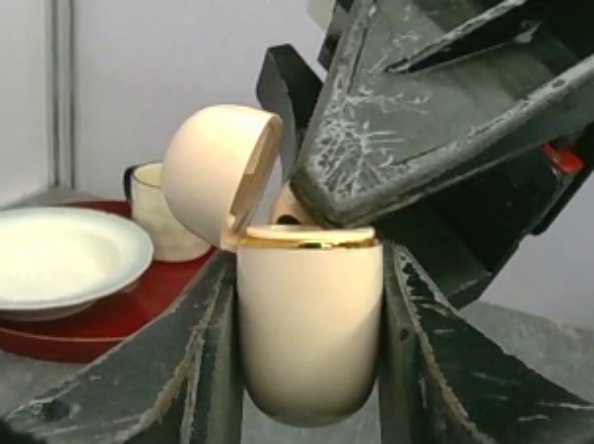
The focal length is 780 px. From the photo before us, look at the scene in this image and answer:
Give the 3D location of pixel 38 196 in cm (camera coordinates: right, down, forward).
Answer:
(-33.1, -3.4, 100.4)

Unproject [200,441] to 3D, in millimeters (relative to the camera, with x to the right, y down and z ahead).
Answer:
(-10, 22, 81)

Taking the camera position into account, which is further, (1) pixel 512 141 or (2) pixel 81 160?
(2) pixel 81 160

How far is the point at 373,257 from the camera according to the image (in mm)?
115

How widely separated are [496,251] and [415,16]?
0.254ft

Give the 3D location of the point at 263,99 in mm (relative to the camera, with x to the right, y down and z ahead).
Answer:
(-11, -41, 254)

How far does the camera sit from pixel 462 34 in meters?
0.15

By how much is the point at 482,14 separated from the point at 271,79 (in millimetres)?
105

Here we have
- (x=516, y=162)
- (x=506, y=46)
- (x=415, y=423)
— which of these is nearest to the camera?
(x=415, y=423)

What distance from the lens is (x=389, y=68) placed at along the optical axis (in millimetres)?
145

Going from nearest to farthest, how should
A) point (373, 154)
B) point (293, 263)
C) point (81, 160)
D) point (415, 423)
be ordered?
point (415, 423) < point (293, 263) < point (373, 154) < point (81, 160)

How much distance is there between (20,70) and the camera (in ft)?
3.10

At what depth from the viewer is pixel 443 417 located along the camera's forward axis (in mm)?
77

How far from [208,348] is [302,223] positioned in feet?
0.12

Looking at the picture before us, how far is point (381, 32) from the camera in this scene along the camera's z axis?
151 millimetres

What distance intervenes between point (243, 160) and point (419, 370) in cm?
4.1

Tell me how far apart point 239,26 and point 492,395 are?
2.733ft

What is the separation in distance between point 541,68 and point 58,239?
698 mm

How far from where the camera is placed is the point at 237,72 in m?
0.89

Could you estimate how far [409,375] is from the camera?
3.68 inches

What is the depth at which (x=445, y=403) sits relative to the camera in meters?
0.08

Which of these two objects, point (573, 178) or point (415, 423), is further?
point (573, 178)

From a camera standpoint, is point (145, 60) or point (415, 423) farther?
point (145, 60)
